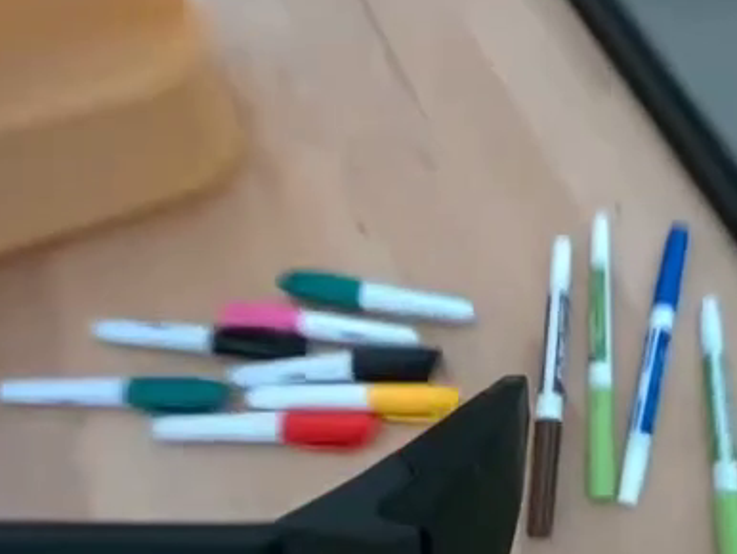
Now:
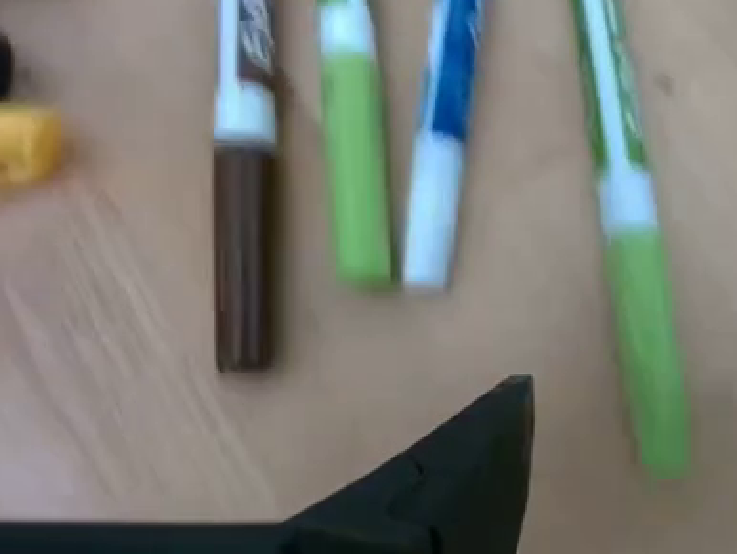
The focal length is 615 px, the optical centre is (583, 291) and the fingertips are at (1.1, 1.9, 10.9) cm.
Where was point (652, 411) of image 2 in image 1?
out of view
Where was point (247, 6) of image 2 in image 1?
[560, 357]
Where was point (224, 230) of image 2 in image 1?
[536, 463]
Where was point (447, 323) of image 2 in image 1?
[634, 529]
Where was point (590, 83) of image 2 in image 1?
[712, 419]
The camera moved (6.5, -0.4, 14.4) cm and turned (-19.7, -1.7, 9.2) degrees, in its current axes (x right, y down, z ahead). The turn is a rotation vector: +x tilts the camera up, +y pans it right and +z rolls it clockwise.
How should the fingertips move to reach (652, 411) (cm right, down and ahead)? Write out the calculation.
In image 1: out of view, so can't triangulate
Depth by eye ≈ 11.9 cm
Right of the camera = (x − centre x) × depth ÷ focal length = (652 − 583) × 11.9 ÷ 615 = 1.3 cm
Down from the camera = (y − centre y) × depth ÷ focal length = (411 − 291) × 11.9 ÷ 615 = 2.3 cm
Offset = (right, down, depth) − fingertips = (1.3, 2.3, 11.9) − (1.1, 1.9, 10.9) = (0.2, 0.4, 1.0) cm
Between the fingers? maybe
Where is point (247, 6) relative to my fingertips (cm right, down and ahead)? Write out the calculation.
In image 1: (560, 357)
Lens distortion: small
Corrected for the turn = (560, 357) rotated by (19.7, 1.7, -9.2) degrees = (572, 145)
Parallax in x = 572 − 247 = 325 px
Pixels from centre = 572 − 583 = -11 px
Depth = (focal length × move right − pixels from centre × move ahead) ÷ parallax = (615 × 6.5 − (-11) × 14.4) ÷ 325 = (3997.5 − (-158.4)) ÷ 325 = 4155.9 ÷ 325 = 12.8 cm
Right of the camera = (x − centre x) × depth ÷ focal length = (247 − 583) × 12.8 ÷ 615 = -7.0 cm
Down from the camera = (y − centre y) × depth ÷ focal length = (6 − 291) × 12.8 ÷ 615 = -5.9 cm
Offset = (right, down, depth) − fingertips = (-7.0, -5.9, 12.8) − (1.1, 1.9, 10.9) = (-8.1, -7.8, 1.9) cm
Between the fingers? no
